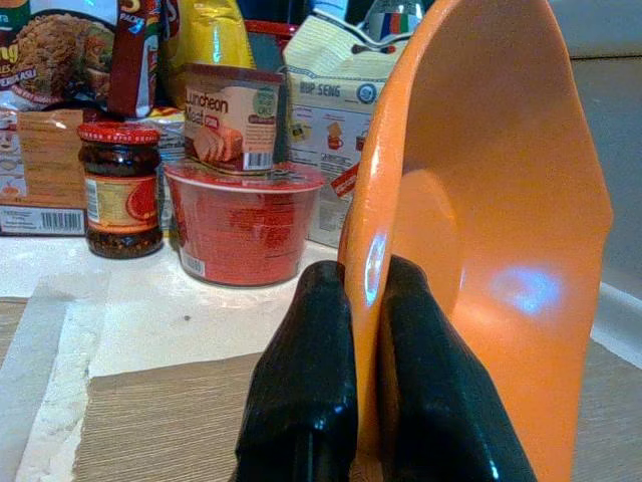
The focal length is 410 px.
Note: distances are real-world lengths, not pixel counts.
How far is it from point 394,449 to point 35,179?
1.256 ft

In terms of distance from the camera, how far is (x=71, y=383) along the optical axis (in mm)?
203

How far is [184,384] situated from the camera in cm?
21.1

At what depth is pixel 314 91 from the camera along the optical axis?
14.31 inches

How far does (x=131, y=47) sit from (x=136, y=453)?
306mm

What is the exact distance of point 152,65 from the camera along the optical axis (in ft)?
1.16

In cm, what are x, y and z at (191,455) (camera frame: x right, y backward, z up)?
(-5.7, -17.2, -9.1)

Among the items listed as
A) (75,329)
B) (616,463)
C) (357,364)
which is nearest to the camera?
(357,364)

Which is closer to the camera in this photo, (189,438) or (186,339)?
(189,438)

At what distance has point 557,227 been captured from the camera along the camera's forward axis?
0.21m

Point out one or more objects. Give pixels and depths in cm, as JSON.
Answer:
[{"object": "red noodle cup", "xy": [242, 226], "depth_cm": 29.7}]

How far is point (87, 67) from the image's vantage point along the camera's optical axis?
0.33 m

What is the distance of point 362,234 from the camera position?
76mm

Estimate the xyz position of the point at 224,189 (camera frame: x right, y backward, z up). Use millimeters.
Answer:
(-69, -281, 36)

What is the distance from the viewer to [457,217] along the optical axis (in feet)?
0.66

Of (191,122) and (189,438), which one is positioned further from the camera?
(191,122)

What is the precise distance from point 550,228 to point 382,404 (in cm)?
18.5

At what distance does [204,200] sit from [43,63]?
0.18 m
